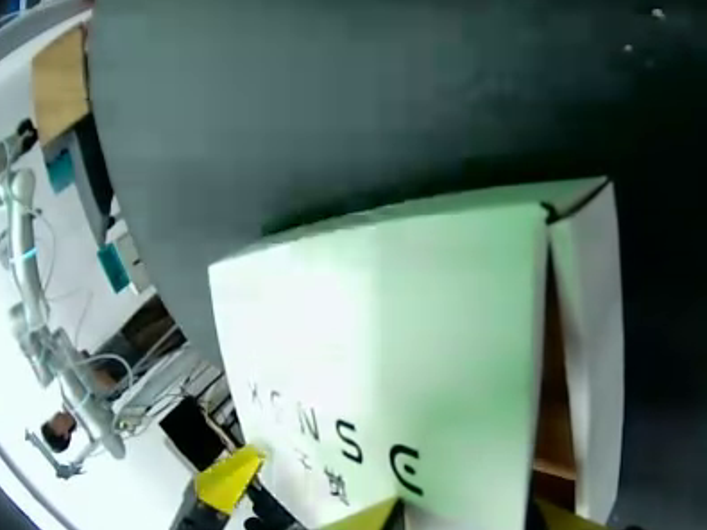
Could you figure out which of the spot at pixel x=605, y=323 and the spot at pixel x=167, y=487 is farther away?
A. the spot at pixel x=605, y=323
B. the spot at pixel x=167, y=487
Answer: B. the spot at pixel x=167, y=487
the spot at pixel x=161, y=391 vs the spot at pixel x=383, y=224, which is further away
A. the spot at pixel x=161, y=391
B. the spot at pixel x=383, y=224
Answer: A. the spot at pixel x=161, y=391
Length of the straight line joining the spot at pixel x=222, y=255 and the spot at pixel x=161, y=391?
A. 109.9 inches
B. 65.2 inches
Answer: B. 65.2 inches
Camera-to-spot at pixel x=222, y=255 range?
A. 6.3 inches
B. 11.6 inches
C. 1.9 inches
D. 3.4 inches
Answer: B. 11.6 inches
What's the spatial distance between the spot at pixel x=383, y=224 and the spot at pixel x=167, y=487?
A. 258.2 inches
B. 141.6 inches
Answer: B. 141.6 inches
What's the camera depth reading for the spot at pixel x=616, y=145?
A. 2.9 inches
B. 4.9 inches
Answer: A. 2.9 inches
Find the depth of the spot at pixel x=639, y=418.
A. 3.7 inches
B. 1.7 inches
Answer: A. 3.7 inches
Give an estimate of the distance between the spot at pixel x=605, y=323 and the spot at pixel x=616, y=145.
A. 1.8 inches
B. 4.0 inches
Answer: A. 1.8 inches
